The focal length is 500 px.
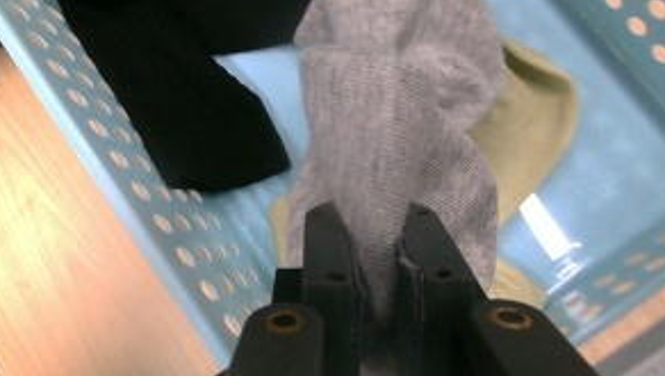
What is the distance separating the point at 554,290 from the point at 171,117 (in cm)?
19.0

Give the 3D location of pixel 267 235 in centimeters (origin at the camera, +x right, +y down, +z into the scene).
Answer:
(-3.2, 2.3, 24.0)

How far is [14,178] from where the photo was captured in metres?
0.268

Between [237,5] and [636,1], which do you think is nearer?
[636,1]

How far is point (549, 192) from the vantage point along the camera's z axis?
22.7 centimetres

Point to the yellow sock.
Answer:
[534, 110]

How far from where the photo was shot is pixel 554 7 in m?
0.234

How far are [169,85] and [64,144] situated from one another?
0.262 feet

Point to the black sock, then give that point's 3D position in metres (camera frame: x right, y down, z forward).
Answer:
(171, 87), at (-0.075, -0.047, 0.233)

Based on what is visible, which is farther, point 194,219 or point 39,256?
point 39,256

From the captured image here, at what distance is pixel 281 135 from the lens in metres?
0.246

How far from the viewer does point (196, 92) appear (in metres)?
0.236

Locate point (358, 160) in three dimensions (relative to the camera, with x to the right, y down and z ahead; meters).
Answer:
(0.005, -0.005, 0.093)

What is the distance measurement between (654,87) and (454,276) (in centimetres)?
19.6

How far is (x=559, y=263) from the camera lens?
22.4cm

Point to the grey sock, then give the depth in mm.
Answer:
(399,87), 91 mm

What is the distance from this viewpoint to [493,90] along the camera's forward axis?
188 millimetres

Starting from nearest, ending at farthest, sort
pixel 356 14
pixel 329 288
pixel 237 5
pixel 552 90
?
pixel 329 288
pixel 356 14
pixel 552 90
pixel 237 5

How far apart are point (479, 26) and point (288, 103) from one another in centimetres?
9.6

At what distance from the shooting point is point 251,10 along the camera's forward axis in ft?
0.813
